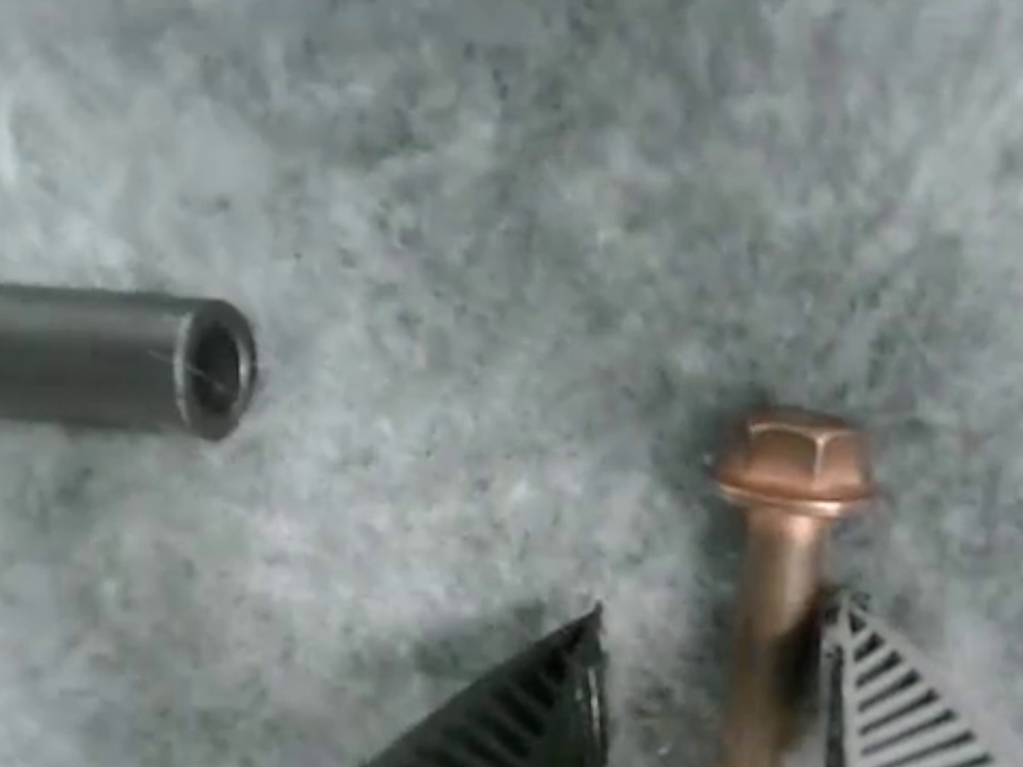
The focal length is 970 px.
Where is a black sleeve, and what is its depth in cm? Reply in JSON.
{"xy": [104, 357], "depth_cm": 12.1}
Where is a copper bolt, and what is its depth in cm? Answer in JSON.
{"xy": [772, 630], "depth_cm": 11.8}
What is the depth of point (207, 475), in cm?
13.5
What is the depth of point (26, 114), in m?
0.131
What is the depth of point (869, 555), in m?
0.122
